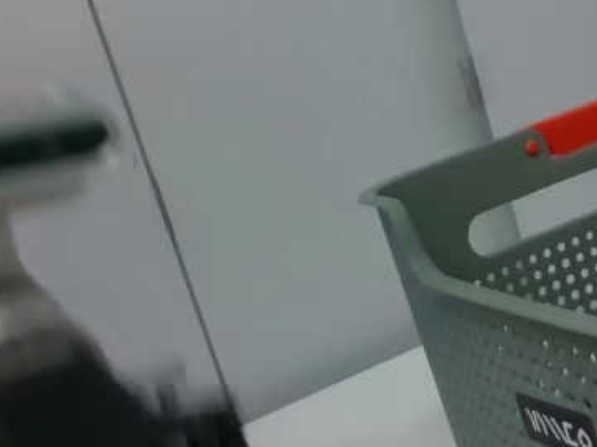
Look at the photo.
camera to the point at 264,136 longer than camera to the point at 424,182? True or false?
True
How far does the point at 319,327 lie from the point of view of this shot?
Around 882 mm
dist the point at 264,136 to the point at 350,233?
Around 116 mm
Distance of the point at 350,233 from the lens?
Around 881 mm
